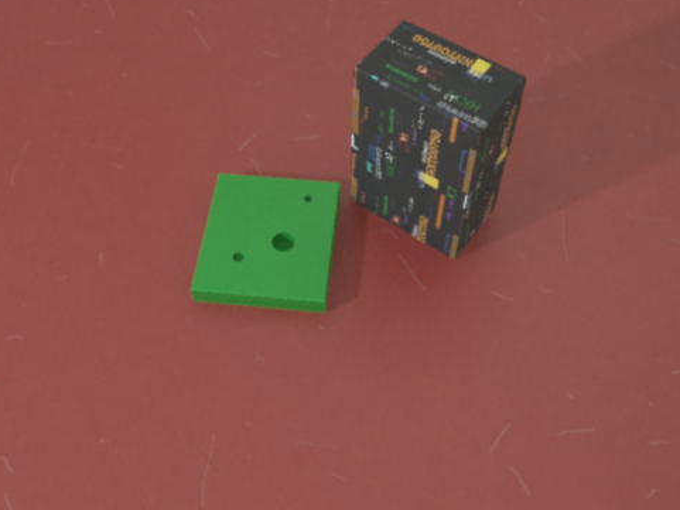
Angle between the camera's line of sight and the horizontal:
57 deg
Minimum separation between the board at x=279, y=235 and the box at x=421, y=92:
5 mm
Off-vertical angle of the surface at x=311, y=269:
90 deg
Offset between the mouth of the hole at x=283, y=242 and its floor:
7 mm
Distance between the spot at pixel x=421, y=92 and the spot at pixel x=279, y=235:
99 mm
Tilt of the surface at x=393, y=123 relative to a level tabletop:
90 deg
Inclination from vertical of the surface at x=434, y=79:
90 deg
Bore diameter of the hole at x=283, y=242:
11 mm
